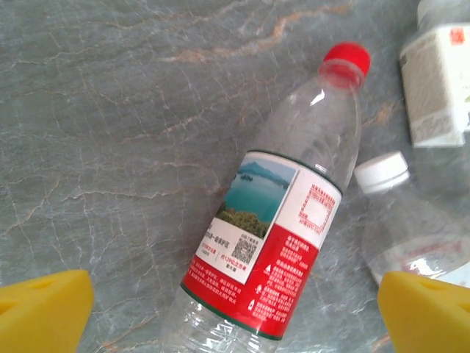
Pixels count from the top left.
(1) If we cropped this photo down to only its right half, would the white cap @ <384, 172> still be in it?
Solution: yes
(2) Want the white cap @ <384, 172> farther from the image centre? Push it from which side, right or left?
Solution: left
